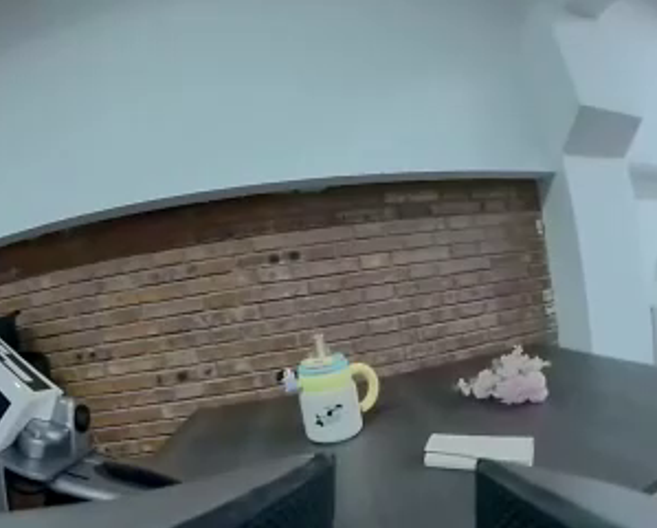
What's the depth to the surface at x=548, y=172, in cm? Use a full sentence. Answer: The camera is separated from the surface at x=548, y=172 by 115.1cm.
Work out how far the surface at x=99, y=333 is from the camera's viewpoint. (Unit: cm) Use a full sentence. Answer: The distance between the lens and the surface at x=99, y=333 is 111.5cm.
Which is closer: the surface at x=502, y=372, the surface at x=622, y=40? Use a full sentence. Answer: Checking the surface at x=502, y=372 against the surface at x=622, y=40, the one with less depth is the surface at x=502, y=372.
